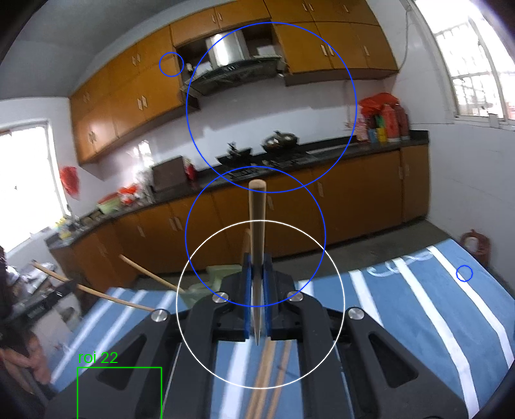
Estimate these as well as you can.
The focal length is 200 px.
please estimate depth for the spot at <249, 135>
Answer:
181 centimeters
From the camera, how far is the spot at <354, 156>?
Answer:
128 centimeters
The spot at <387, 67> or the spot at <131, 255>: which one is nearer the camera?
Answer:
The spot at <387, 67>
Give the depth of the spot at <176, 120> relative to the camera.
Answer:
179 centimeters
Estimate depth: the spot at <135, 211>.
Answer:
151 centimeters
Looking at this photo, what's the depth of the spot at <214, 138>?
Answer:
183 centimeters
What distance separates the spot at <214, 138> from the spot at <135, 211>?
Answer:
102 centimeters
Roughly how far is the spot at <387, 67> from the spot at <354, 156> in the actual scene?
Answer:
105 centimeters
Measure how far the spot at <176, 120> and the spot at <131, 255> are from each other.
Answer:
147 centimeters
